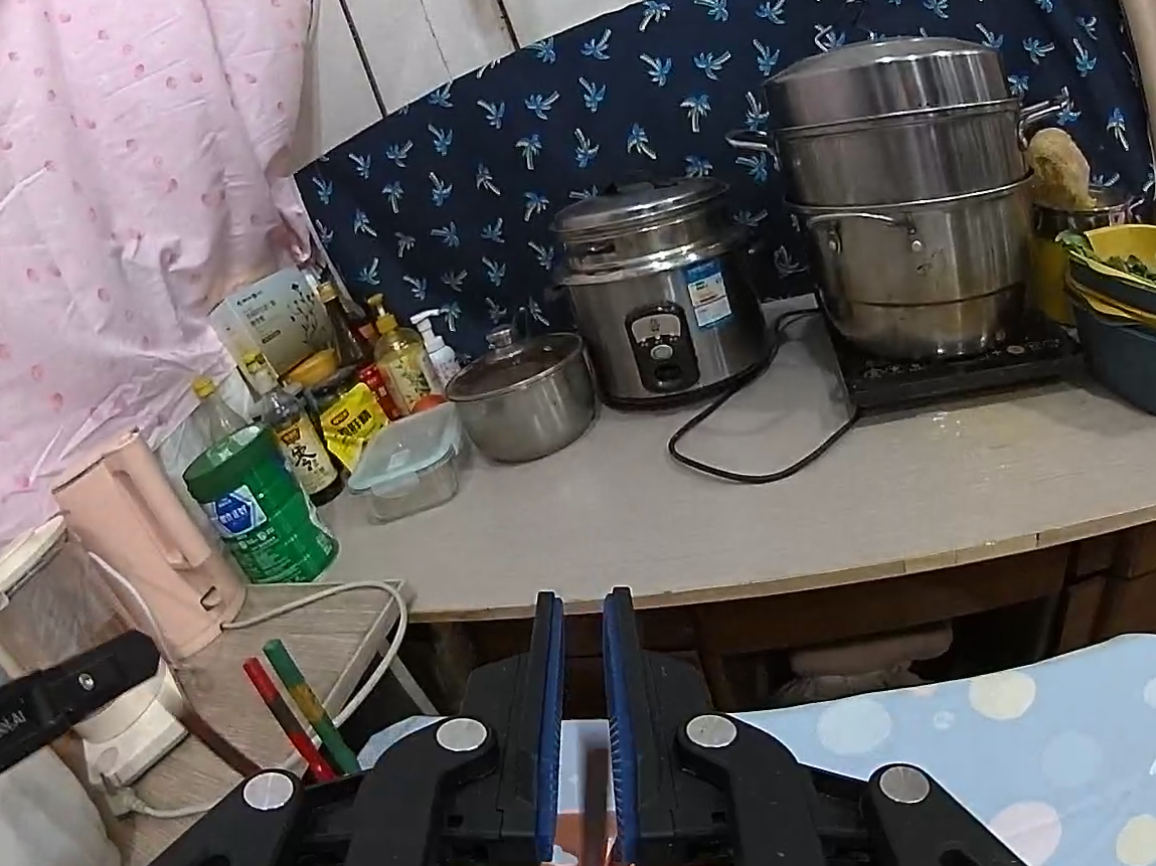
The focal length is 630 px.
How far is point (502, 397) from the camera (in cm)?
75.2
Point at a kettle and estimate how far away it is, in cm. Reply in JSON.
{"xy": [123, 511], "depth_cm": 51.8}
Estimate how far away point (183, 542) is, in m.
0.541
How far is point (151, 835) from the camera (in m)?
0.354
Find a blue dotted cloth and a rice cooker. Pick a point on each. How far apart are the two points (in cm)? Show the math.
Blue dotted cloth: at (1084, 742), depth: about 26.3 cm
Rice cooker: at (654, 275), depth: about 69.0 cm
Difference across the image: about 45.0 cm
Depth difference = 69.0 - 26.3 = 42.7 cm
Distance = sqrt(difference across the image^2 + depth difference^2) = sqrt(45.0^2 + 42.7^2) = 62.0 cm
